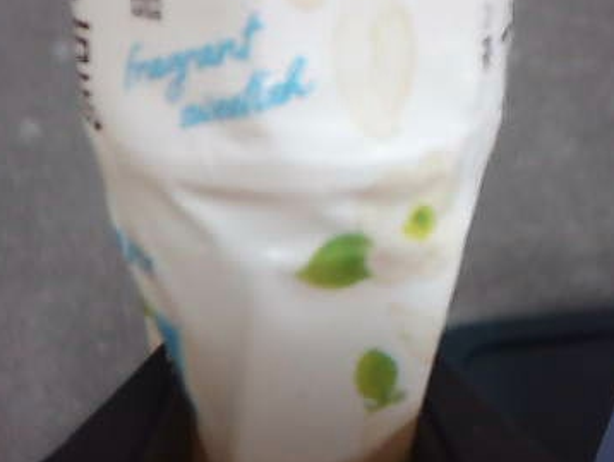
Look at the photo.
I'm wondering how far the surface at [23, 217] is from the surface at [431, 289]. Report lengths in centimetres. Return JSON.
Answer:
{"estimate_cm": 27.9}
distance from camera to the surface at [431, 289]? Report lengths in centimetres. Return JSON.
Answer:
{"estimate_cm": 8.2}
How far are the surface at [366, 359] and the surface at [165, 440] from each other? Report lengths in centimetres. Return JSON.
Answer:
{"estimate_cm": 2.7}
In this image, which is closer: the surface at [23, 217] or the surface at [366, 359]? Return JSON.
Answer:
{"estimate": "surface at [366, 359]"}
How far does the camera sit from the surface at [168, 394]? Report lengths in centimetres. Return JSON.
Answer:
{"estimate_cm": 9.9}
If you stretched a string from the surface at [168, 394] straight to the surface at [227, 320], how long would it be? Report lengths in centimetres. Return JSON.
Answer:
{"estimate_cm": 2.4}
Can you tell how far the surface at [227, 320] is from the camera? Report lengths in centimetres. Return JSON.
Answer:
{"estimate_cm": 8.0}
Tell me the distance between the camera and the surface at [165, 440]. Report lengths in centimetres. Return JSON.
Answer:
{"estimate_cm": 9.3}
